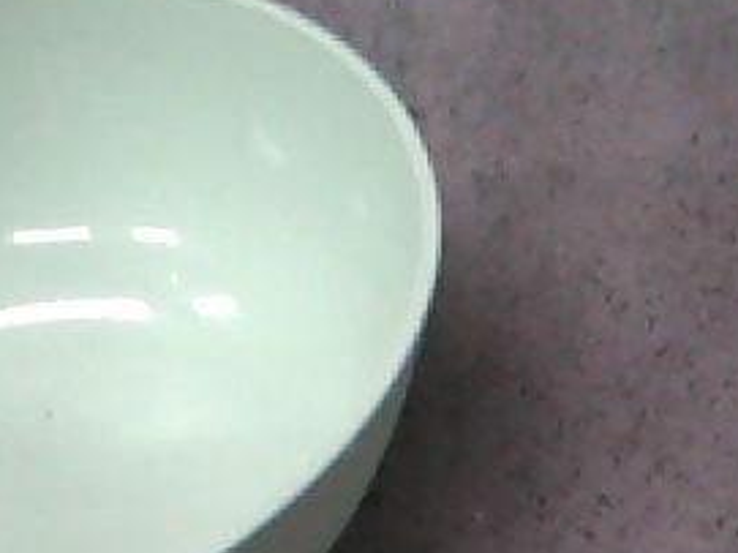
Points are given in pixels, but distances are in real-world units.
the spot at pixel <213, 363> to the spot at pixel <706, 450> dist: 128 millimeters
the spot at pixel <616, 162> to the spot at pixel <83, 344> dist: 172 millimeters
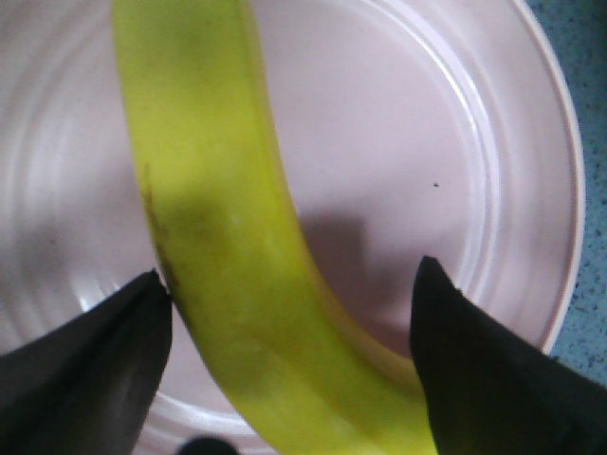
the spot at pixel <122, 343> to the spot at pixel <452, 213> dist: 124 millimeters
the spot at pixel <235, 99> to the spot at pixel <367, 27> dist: 68 millimeters
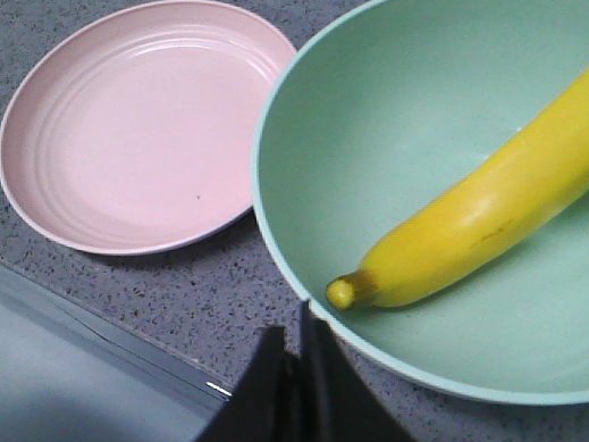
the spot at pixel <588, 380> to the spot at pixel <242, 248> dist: 186 millimeters
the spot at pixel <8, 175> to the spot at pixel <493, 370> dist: 289 millimeters
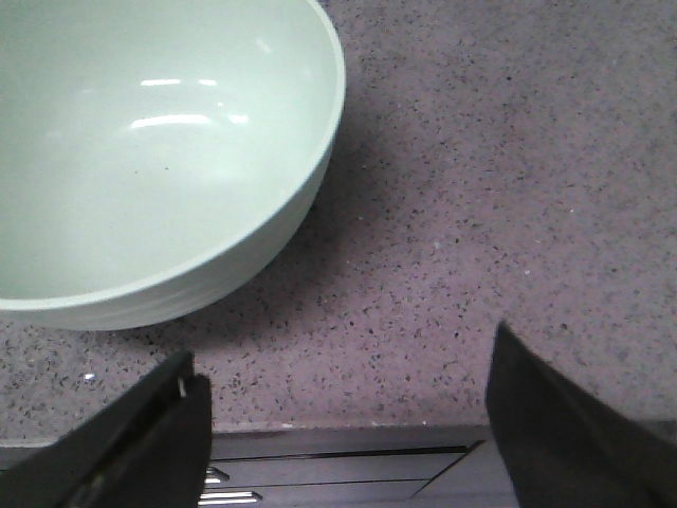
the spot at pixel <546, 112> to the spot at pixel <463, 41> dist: 80 millimeters
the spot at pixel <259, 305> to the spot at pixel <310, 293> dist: 26 millimeters
